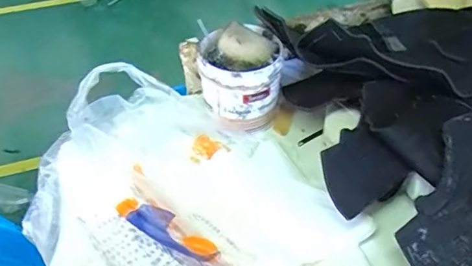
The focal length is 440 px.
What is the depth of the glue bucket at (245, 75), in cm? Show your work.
Endpoints: (235, 21), (235, 129)
Physical span ≈ 12.5 cm
Span in pixels = 129 − 21 = 108 px
Depth = focal length × physical span / span in pixels = 440 × 12.5 / 108 = 50.9 cm
